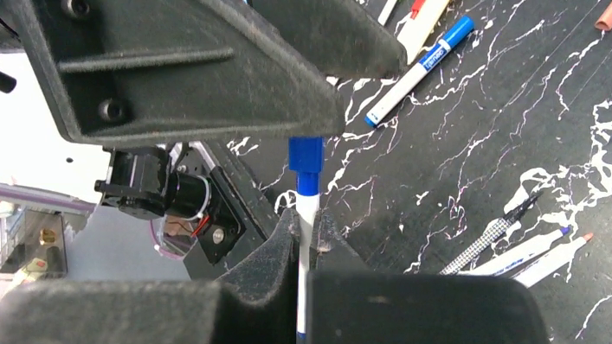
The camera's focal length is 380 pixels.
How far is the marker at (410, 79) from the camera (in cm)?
37.2
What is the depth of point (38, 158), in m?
0.384
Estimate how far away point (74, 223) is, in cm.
75.7
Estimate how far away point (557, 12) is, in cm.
33.4
